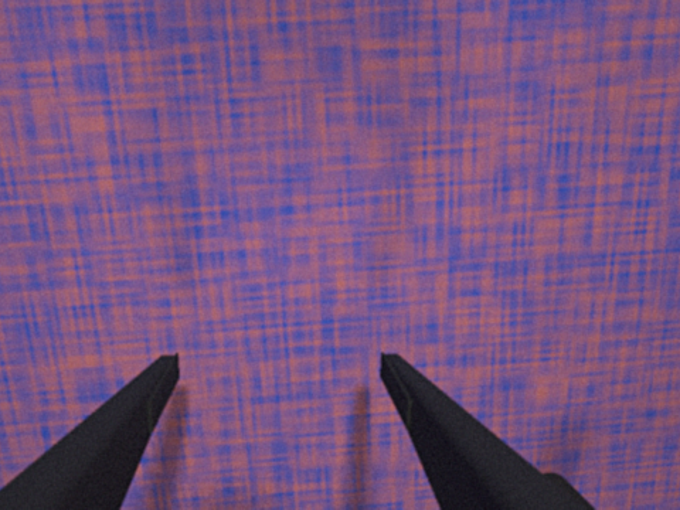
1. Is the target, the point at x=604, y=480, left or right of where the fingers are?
Right.
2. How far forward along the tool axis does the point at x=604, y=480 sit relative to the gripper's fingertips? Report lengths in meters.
0.030 meters.
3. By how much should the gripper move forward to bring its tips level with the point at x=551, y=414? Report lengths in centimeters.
2.9 centimeters.
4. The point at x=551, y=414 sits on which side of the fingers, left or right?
Right.
